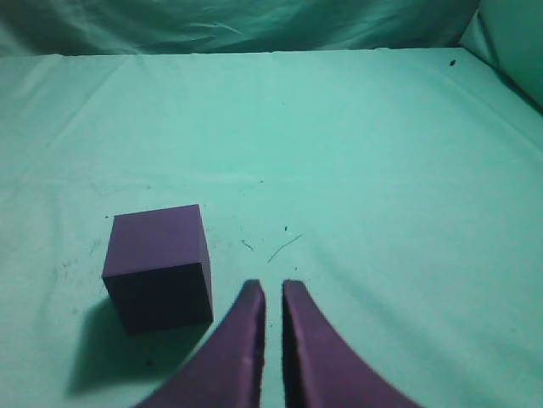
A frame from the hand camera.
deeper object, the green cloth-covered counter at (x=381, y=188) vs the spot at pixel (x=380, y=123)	The spot at pixel (x=380, y=123)
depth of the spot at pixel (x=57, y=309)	28cm
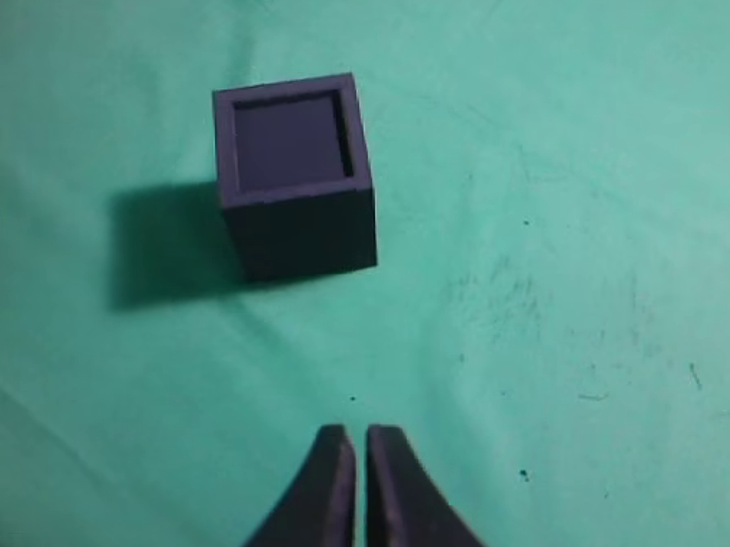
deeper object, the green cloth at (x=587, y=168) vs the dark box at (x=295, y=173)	The green cloth
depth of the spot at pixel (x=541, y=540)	35cm
